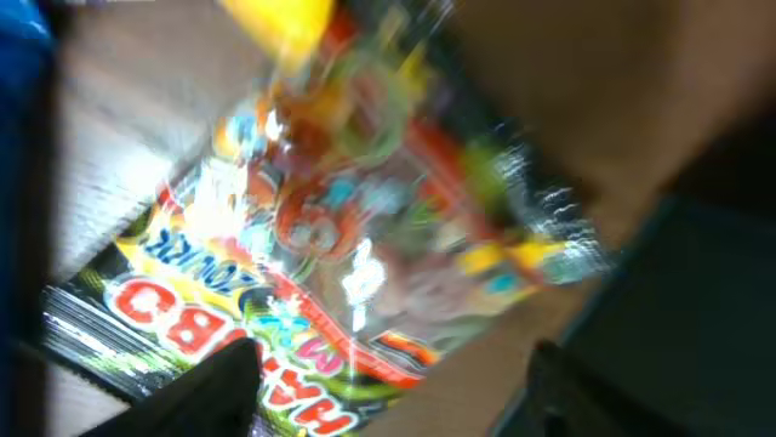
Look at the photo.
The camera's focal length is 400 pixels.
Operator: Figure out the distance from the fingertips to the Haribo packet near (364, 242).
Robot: About 3.4 cm
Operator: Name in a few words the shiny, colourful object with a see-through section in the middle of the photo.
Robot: a bag of Haribo sweets
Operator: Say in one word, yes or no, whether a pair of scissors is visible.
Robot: no
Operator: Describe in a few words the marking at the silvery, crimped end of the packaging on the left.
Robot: fine parallel ridges
